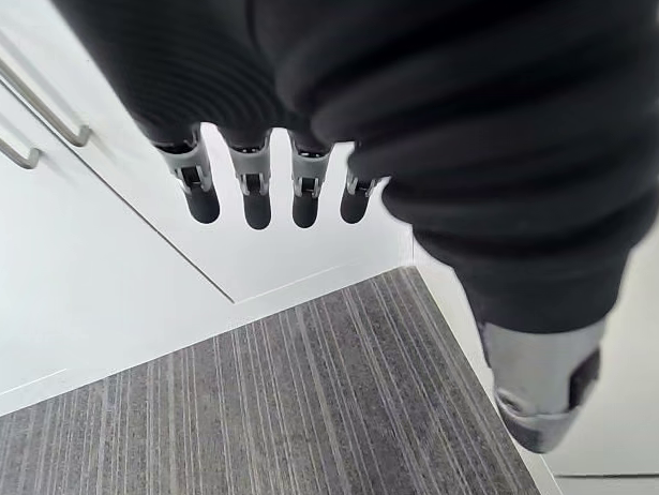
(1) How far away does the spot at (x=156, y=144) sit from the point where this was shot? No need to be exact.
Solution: Approx. 4 in
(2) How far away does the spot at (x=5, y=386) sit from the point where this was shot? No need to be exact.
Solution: Approx. 27 in
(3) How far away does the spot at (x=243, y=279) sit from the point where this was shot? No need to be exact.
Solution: Approx. 24 in
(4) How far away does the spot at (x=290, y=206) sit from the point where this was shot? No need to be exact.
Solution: Approx. 19 in
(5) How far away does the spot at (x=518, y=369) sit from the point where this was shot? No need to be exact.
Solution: Approx. 4 in
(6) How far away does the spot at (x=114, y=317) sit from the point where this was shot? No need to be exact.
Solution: Approx. 23 in
